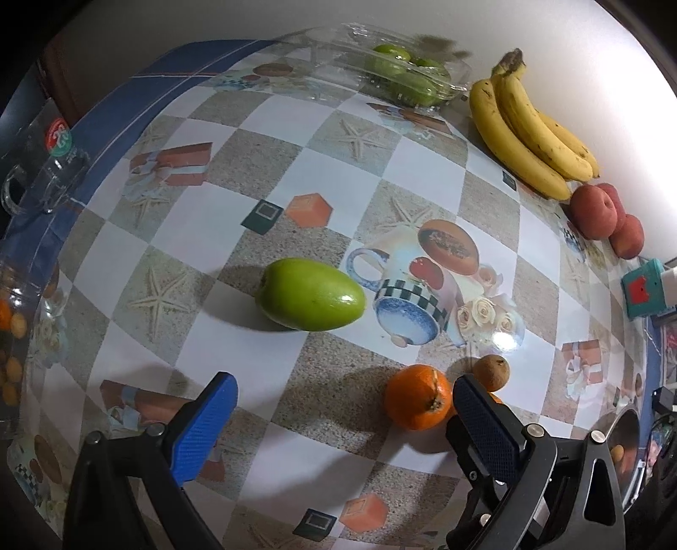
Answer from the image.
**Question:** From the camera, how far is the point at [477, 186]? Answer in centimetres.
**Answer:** 20.0 cm

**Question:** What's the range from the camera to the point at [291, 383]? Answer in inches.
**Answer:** 5.5 in

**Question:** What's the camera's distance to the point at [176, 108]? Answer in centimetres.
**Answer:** 17.8 cm

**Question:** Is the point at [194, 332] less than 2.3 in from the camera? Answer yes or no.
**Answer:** No

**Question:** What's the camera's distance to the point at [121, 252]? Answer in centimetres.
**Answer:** 14.1 cm

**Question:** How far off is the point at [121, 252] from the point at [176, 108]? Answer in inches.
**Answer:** 6.8 in

